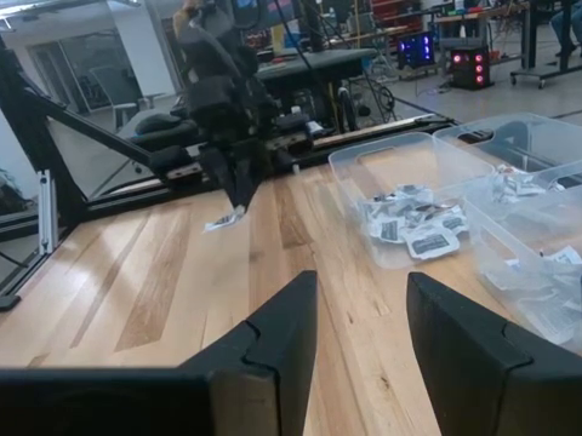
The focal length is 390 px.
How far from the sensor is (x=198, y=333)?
0.365 metres

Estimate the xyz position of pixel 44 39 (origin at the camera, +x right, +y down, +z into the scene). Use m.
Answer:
(-1.853, -1.349, 3.117)

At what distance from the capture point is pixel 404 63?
307.5 centimetres

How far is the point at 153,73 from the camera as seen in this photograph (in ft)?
11.183

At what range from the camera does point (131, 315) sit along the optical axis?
0.414 m

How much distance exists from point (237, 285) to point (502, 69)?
385.3 cm

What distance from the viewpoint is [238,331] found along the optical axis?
0.071 meters

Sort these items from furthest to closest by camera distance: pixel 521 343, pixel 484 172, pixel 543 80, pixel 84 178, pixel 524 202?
pixel 543 80 → pixel 84 178 → pixel 484 172 → pixel 524 202 → pixel 521 343

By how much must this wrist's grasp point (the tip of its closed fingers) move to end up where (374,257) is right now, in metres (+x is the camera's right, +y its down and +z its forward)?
(0.068, 0.023, 0.300)

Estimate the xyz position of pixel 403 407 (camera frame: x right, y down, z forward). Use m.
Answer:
(0.072, 0.122, 0.247)

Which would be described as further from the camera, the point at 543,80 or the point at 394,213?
the point at 543,80

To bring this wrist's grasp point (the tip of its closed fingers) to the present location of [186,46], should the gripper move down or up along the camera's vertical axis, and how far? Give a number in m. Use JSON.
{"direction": "up", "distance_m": 0.193}

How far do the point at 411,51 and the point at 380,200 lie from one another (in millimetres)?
2954

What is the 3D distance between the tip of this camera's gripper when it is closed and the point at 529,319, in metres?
0.235

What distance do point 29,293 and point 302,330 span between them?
545 mm

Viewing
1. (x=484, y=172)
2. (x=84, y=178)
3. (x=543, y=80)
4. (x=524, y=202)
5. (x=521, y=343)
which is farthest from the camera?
(x=543, y=80)

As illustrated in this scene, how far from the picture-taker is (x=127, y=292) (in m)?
0.458

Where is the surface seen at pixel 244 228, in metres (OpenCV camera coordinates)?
(-0.062, 0.014, 0.540)

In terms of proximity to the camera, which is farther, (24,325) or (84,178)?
(84,178)

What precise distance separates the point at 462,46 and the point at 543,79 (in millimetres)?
940

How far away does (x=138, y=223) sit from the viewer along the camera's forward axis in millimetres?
643

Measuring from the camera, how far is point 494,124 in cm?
57.7

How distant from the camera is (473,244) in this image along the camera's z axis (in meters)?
0.349

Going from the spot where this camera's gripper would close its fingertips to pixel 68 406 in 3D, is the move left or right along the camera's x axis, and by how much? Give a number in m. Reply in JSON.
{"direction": "left", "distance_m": 0.040}

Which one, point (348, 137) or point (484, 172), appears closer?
point (484, 172)

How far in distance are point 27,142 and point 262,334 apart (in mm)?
719

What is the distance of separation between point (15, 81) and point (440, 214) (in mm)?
640
